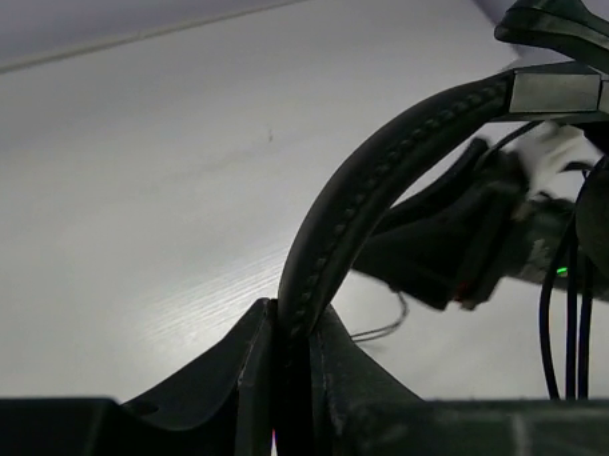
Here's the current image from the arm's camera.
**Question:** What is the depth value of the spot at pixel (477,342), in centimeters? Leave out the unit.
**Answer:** 58.8

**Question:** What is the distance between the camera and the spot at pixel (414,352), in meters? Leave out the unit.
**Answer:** 0.564

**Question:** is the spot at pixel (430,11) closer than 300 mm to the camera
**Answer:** No.

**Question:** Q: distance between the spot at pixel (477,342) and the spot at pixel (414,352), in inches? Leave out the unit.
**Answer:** 3.2

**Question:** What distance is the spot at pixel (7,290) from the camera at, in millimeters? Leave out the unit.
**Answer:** 497

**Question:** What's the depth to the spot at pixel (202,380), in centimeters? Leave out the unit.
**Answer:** 8.6

